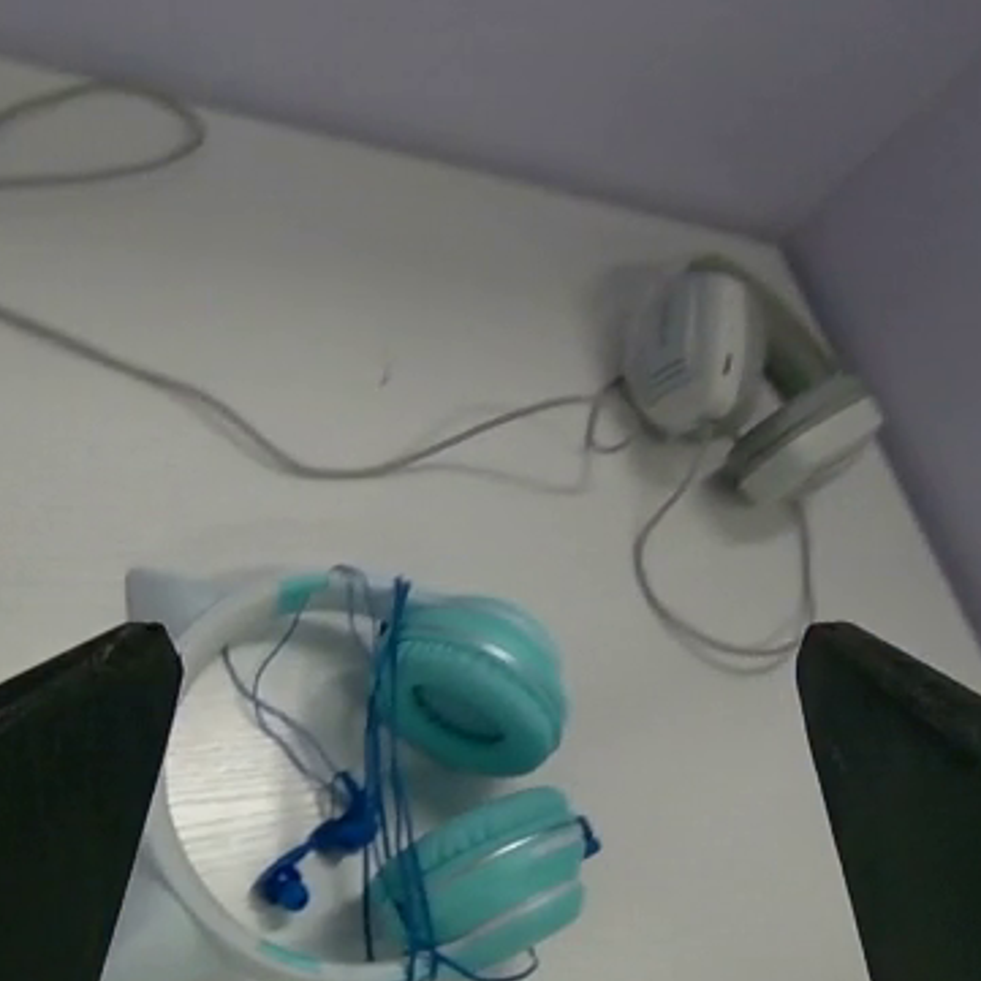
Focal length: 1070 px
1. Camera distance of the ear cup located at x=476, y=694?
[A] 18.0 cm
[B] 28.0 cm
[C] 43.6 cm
[C]
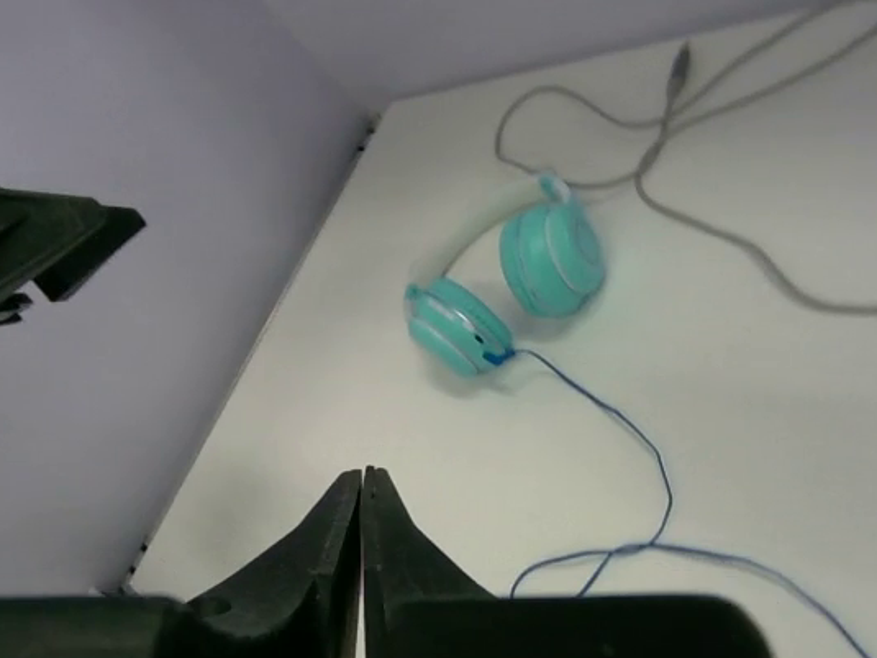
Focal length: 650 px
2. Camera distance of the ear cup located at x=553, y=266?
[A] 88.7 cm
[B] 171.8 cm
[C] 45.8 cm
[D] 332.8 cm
[C]
